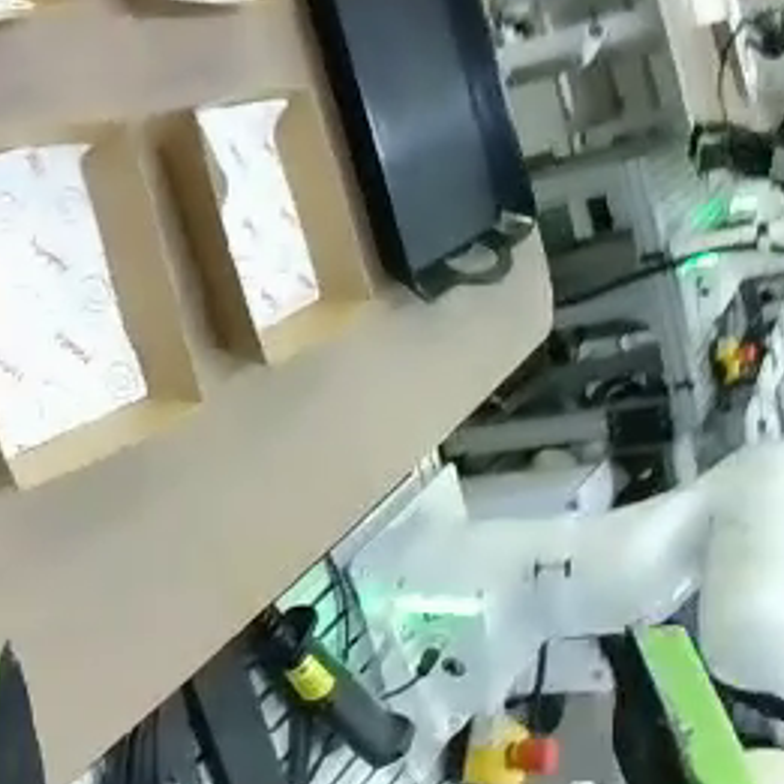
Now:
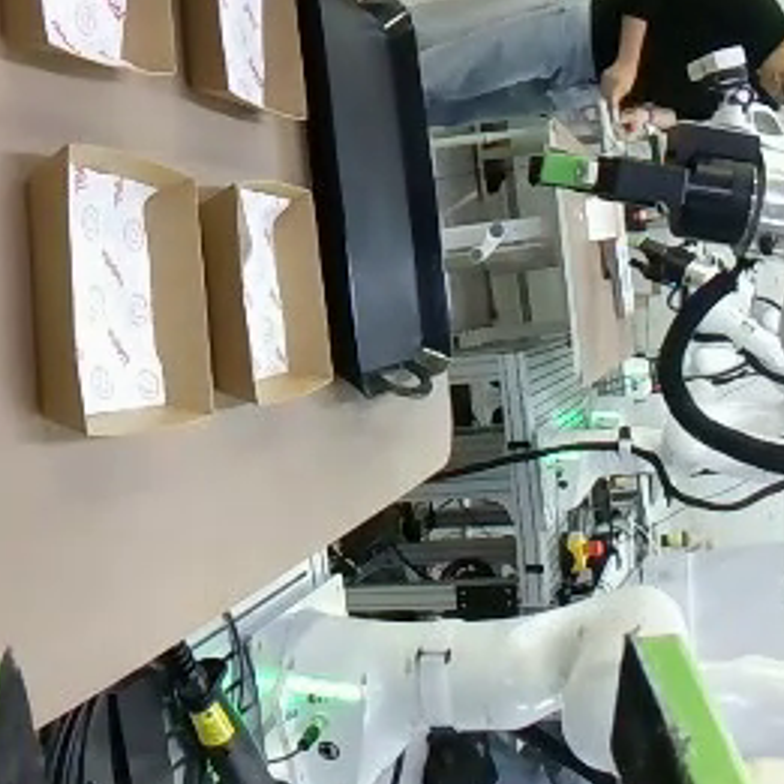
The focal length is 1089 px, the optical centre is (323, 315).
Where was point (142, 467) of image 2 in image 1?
[131, 476]
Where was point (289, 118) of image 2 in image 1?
[272, 0]
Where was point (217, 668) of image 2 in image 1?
[306, 617]
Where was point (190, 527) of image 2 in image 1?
[205, 524]
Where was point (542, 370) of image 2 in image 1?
[667, 172]
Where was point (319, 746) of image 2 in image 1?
[442, 665]
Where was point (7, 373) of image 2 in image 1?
out of view
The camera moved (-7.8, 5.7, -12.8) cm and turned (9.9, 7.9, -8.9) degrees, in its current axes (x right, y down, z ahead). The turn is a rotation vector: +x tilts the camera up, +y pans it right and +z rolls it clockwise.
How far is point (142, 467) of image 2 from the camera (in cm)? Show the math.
In image 1: (131, 476)
Lens distortion: small
Without the rotation = (131, 476) rotated by (-9.9, -7.9, 8.9) degrees = (-80, 638)
Parallax in x = -80 - 142 = -222 px
Pixels from centre = -80 - 323 = -403 px
Depth = (focal length * move right - pixels from centre * move ahead) / parallax = (1089 * (-7.8) - (-403) * (-12.8)) / (-222) = (-8494.2 - 5158.4) / (-222) = -13652.6 / (-222) = 61.5 cm
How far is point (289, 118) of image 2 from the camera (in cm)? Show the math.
In image 1: (272, 0)
Lens distortion: too large to triangulate
Depth ≈ 85.2 cm
